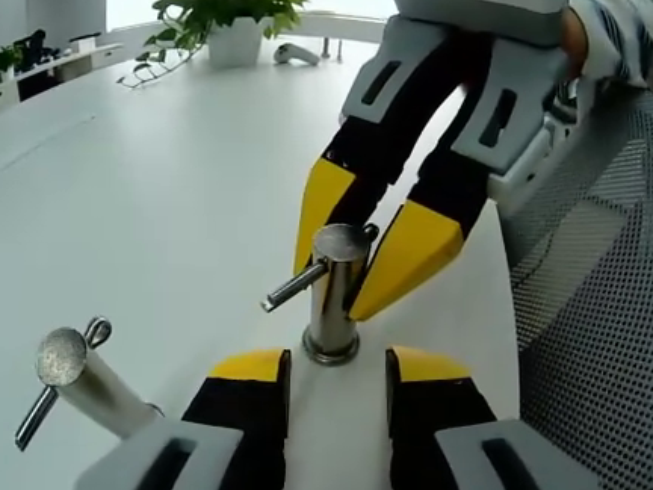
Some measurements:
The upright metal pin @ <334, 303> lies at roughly 0.11 metres from the camera.
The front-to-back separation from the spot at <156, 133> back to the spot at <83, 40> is 1.84 metres.
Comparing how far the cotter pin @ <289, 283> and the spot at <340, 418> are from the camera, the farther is the spot at <340, 418>.
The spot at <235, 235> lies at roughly 0.20 metres from the camera.
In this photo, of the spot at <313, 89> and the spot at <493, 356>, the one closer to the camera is the spot at <493, 356>.
